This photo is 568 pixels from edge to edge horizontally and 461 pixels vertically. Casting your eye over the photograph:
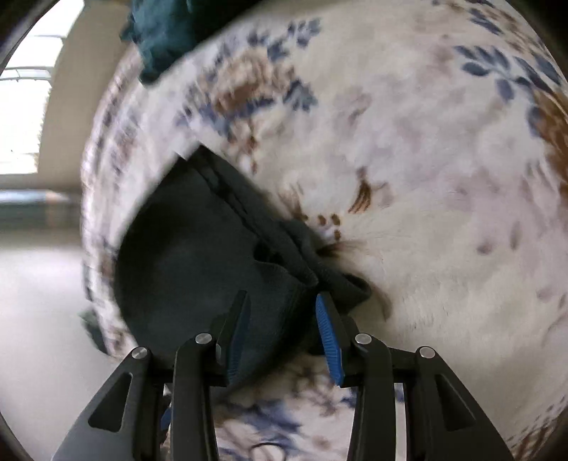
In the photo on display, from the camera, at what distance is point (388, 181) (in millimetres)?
148

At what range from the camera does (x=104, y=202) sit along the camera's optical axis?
0.51 meters

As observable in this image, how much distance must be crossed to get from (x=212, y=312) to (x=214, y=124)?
22.9 centimetres

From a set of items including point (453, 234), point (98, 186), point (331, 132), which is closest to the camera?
point (453, 234)

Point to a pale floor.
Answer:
(38, 301)

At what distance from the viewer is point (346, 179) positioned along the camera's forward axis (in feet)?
0.55

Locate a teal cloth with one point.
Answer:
(163, 31)

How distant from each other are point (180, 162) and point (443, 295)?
301 mm

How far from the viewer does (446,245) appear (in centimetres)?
12.3

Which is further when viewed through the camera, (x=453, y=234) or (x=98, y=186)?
(x=98, y=186)

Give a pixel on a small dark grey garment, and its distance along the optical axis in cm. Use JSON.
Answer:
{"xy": [198, 255], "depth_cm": 20.8}

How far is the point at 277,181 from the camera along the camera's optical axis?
0.651 feet

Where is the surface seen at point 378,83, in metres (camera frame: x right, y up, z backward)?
(0.085, 0.140, -0.142)

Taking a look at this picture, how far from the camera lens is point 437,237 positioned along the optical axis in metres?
0.13

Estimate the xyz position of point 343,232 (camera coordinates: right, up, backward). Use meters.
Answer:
(0.048, 0.008, -0.167)

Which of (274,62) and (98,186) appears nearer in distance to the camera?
(274,62)

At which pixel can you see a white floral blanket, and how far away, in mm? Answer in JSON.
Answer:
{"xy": [426, 178], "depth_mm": 131}

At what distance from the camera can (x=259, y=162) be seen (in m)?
0.21

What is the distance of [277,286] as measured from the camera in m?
0.16

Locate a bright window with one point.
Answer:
(21, 106)

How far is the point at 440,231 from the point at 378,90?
0.13m

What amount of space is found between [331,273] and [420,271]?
67 mm
